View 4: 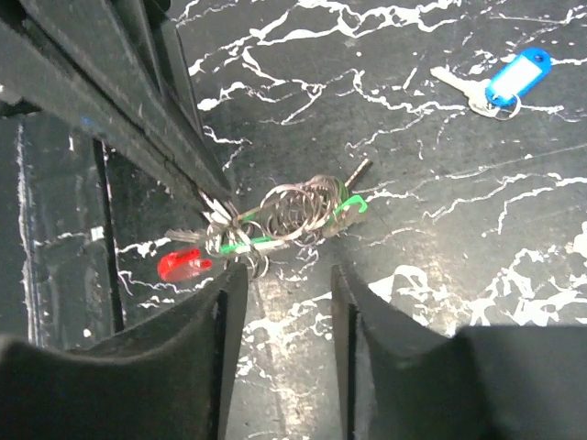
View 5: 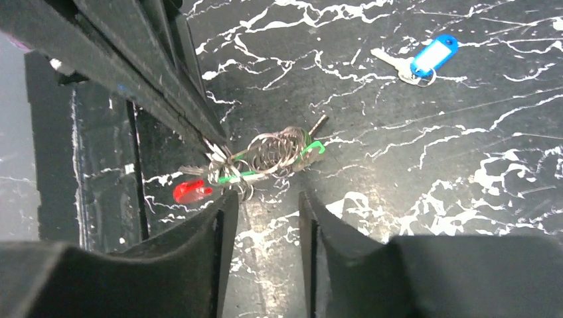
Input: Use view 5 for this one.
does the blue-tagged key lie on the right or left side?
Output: right
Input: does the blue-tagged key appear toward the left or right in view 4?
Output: right
